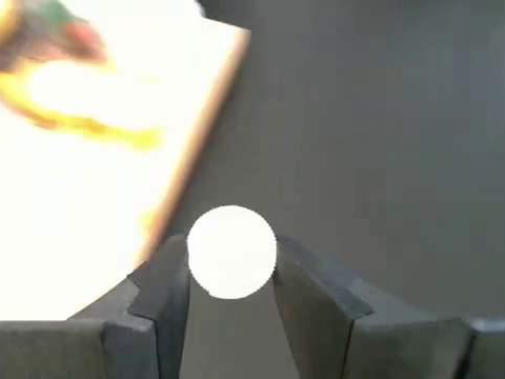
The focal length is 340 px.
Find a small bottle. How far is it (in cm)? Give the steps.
Pixel: (231, 251)
Edge pixels: (231, 205), (231, 299)
Apparent size = 299 - 205 = 94 px
True size ≈ 2.6 cm
Distance = focal length × true size / apparent size = 340 × 2.6 / 94 = 9.4 cm
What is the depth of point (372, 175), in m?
0.354
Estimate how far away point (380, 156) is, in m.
0.359
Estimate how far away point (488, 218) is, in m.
0.332
